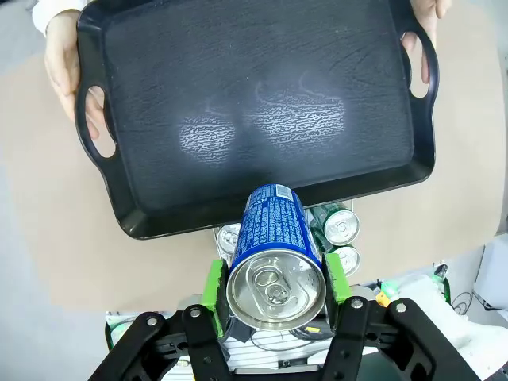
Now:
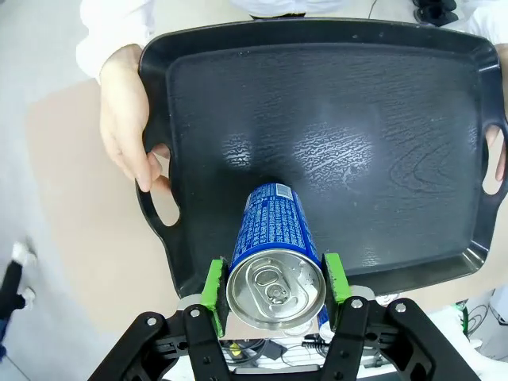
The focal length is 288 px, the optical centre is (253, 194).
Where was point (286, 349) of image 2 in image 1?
[255, 330]
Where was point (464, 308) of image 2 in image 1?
[444, 279]
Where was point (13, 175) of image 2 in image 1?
out of view
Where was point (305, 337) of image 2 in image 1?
hidden
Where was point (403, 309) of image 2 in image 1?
on the gripper
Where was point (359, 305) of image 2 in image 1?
on the gripper
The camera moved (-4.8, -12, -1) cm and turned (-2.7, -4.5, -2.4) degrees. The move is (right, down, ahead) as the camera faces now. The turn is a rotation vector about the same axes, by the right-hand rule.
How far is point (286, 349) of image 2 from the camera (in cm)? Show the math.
Match in image 1: (255, 330)
Lens distortion: too large to triangulate
Depth by eye: about 78.9 cm
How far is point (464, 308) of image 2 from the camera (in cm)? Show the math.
Match in image 1: (444, 279)
Lens distortion: too large to triangulate
Depth by eye: about 71.6 cm
